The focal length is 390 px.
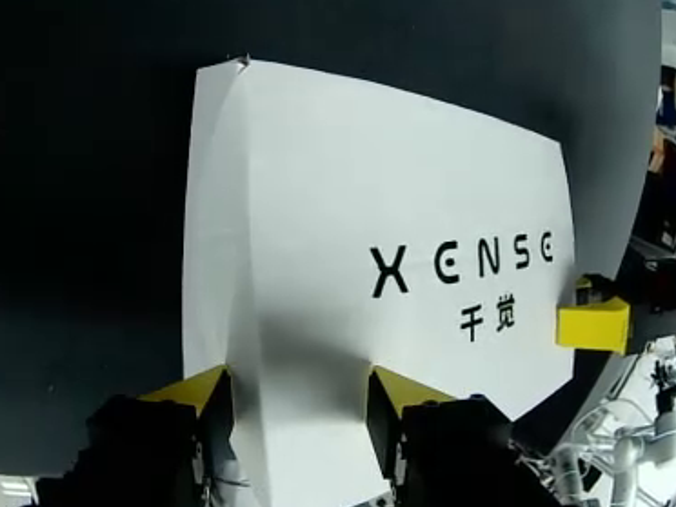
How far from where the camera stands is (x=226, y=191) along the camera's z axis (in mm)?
100

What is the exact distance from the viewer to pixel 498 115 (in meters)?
0.21

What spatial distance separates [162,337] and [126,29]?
0.413ft

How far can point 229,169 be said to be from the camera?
98 millimetres

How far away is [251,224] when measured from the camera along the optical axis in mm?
93

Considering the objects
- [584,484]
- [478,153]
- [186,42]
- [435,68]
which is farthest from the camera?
[584,484]

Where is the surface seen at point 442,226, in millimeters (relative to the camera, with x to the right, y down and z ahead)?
(37, -9, 133)

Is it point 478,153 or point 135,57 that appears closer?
point 135,57

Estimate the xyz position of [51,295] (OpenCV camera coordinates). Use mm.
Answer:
(-111, 18, 120)

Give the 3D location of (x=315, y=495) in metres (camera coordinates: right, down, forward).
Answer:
(-0.005, 0.079, 0.107)

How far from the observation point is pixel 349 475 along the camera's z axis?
0.11m

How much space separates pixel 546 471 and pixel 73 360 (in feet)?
6.81

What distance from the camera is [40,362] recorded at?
0.410 feet

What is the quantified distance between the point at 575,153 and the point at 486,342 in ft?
0.78

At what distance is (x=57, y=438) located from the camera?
14.0 centimetres

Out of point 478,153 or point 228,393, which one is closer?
point 228,393

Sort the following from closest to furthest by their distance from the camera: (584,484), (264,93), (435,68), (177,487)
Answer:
(177,487)
(264,93)
(435,68)
(584,484)

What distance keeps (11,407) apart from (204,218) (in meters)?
0.14

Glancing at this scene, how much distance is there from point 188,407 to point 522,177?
0.555 ft

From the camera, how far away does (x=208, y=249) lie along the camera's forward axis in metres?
0.11

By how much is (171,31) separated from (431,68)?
125mm

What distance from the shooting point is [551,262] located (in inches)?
7.48
